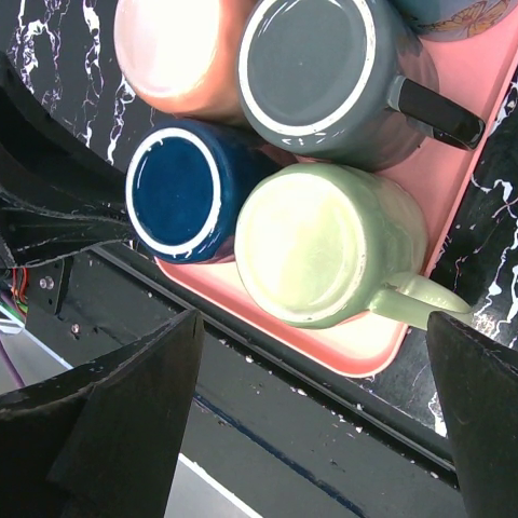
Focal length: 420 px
Input: If I stand where the camera is, which way do I move my hand to go from the dark blue mug located at <192, 173> to the grey mug located at <339, 80>, left or right?
Output: right
Input: If the grey mug located at <339, 80> stays put and the dark blue mug located at <192, 173> is nudged so they separate, which way is the dark blue mug located at <192, 173> nudged, left or right, as the camera sees it?
Output: left
Input: If you stood behind the camera looking the way it points, which hand would be on the side of the pink tray located at <478, 65>: left or right?
Output: right
